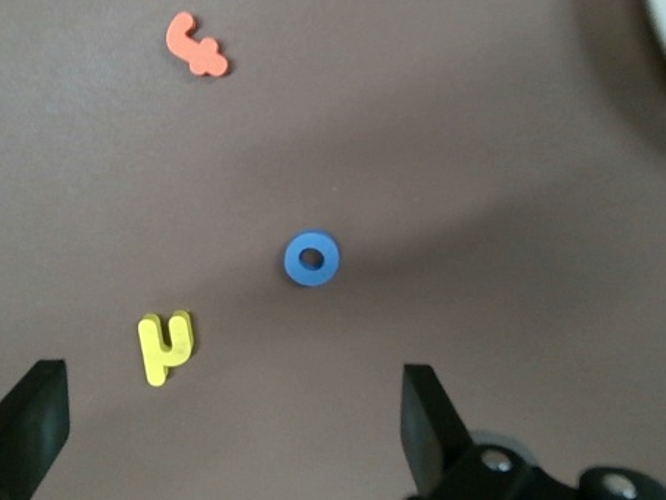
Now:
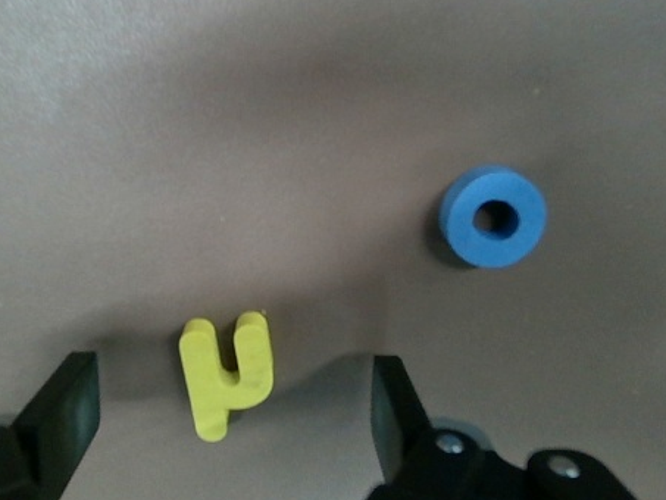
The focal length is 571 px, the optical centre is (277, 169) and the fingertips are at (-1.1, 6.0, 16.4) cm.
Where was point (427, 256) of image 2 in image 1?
[277, 279]
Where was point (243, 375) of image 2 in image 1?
[174, 346]
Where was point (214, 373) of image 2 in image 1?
[157, 345]
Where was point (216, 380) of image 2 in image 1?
[159, 349]
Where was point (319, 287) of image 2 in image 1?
[220, 296]
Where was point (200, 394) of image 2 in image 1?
[150, 358]
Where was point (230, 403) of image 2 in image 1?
[166, 363]
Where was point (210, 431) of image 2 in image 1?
[156, 380]
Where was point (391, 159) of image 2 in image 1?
[255, 226]
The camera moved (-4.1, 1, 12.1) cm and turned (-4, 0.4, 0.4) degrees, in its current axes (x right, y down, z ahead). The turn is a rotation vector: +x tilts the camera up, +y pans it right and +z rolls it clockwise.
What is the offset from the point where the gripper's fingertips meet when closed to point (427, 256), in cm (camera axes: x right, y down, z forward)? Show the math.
Same point in image 1: (277, 279)
Lens distortion: small
Corrected for the turn = (277, 279) rotated by (4, -0.4, -0.4) degrees = (274, 238)
Disparity in x = 274 - 427 = -153 px
Pixels from centre = 274 - 277 = -3 px
Depth = (focal length · move right - pixels from centre · move ahead) / disparity = (571 · (-4.1) - (-3) · 12.1) / (-153) = (-2341.1 - (-36.3)) / (-153) = -2304.8 / (-153) = 15.1 cm
Right of the camera = (x - centre x) · depth / focal length = (427 - 277) · 15.1 / 571 = 4.0 cm
Down from the camera = (y - centre y) · depth / focal length = (256 - 169) · 15.1 / 571 = 2.3 cm
From the fingertips = (right, down, depth) - fingertips = (4.0, 2.3, 15.1) - (-1.1, 6.0, 16.4) = (5.1, -3.7, -1.3) cm
If I closed now, would that point be between the fingertips? no
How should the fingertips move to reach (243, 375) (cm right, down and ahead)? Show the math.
Same point in image 1: (174, 346)
Lens distortion: small
Corrected for the turn = (174, 346) rotated by (4, -0.4, -0.4) degrees = (173, 304)
Disparity in y = 304 - 375 = -71 px
Pixels from centre = 304 - 169 = 135 px
Depth = (focal length · move down - pixels from centre · move ahead) / disparity = (571 · 1 - 135 · 12.1) / (-71) = (571 - 1633.5) / (-71) = -1062.5 / (-71) = 15.0 cm
Right of the camera = (x - centre x) · depth / focal length = (243 - 277) · 15.0 / 571 = -0.9 cm
Down from the camera = (y - centre y) · depth / focal length = (375 - 169) · 15.0 / 571 = 5.4 cm
From the fingertips = (right, down, depth) - fingertips = (-0.9, 5.4, 15.0) - (-1.1, 6.0, 16.4) = (0.2, -0.6, -1.4) cm
If I closed now, would that point be between the fingertips? yes
